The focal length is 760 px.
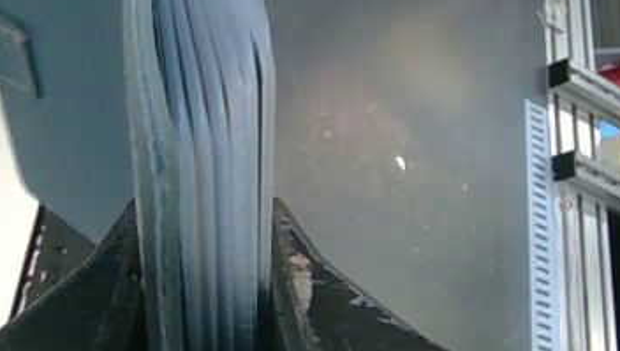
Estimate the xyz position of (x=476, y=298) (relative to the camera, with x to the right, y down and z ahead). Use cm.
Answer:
(14.4, 10.8, 70.4)

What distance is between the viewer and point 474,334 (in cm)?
69.0

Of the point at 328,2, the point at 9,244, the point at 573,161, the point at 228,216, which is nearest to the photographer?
the point at 228,216

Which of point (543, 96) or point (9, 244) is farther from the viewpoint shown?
point (543, 96)

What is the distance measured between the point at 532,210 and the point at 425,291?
18.2cm

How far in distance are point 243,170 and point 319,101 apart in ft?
1.807

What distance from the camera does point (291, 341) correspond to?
82mm

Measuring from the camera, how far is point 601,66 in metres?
2.558

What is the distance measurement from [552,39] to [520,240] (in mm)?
265

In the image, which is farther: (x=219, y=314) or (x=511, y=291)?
(x=511, y=291)

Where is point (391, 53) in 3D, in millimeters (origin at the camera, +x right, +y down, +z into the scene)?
(75, -115, 726)

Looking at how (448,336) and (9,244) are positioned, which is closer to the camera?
(9,244)

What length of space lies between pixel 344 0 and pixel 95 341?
0.654m

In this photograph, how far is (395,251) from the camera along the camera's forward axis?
2.168ft

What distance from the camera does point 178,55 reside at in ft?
0.350

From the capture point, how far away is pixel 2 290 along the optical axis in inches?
17.88

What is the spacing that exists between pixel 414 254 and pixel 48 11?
55.1 centimetres

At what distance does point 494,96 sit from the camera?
0.804m

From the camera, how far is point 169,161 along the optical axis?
10.4 cm

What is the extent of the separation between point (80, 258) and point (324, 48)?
29.9 cm

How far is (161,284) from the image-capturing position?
98 mm

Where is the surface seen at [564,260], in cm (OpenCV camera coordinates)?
(24.8, 8.2, 79.5)

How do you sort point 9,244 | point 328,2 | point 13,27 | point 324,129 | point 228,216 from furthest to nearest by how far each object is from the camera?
point 328,2 → point 324,129 → point 9,244 → point 13,27 → point 228,216
